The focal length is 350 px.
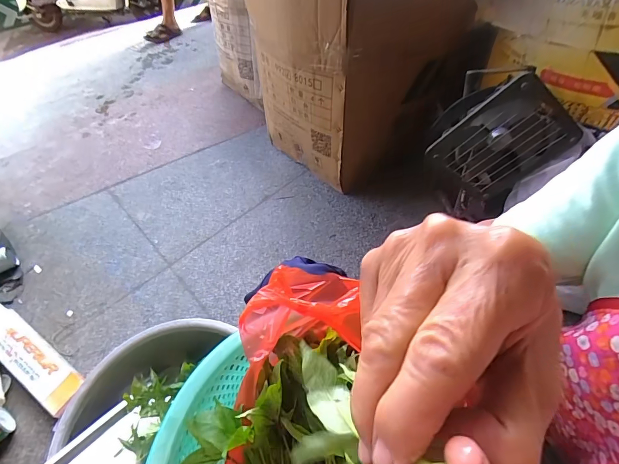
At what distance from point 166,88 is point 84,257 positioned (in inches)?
37.40

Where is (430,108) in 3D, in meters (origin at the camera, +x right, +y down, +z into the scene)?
(0.376, -0.389, 1.150)

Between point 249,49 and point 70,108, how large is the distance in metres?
0.860

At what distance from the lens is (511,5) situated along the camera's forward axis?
2.503 ft

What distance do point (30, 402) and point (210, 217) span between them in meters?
0.633

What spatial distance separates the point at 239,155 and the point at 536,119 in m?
0.899

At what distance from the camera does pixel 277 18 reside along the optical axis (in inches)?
34.04

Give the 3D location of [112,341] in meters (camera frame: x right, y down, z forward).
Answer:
(-0.489, 0.269, 0.837)

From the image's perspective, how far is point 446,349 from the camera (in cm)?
11.2

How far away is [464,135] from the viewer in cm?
76.0

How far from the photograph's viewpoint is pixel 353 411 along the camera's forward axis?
13.2 centimetres

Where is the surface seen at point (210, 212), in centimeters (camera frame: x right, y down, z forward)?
(-32.1, -6.4, 111.3)

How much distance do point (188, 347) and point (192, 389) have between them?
1.653 ft

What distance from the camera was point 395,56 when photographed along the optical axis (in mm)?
910

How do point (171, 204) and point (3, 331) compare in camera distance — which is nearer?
point (3, 331)

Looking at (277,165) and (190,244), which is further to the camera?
(277,165)

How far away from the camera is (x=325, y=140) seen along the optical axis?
104.4 cm

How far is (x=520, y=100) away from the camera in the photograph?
70.7cm

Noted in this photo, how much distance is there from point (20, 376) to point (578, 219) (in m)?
1.030

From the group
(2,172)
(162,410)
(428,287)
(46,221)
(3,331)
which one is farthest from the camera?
(2,172)

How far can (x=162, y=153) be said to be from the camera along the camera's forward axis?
1.289m

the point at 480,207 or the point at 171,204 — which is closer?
the point at 480,207

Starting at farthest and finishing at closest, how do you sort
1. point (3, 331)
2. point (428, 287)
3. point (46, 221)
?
point (46, 221) > point (3, 331) > point (428, 287)
